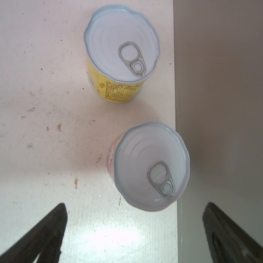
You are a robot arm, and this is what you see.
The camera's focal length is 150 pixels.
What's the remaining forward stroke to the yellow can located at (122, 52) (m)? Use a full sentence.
To be level with the yellow can located at (122, 52), the gripper must still advance 0.095 m.
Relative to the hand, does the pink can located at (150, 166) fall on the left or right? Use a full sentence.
Measured against the claw, the pink can located at (150, 166) lies right.
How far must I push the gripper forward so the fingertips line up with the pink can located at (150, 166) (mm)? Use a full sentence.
The pink can located at (150, 166) lies ahead of the gripper tips, along the gripper axis, by 44 mm.
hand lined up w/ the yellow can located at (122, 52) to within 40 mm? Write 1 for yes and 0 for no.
0
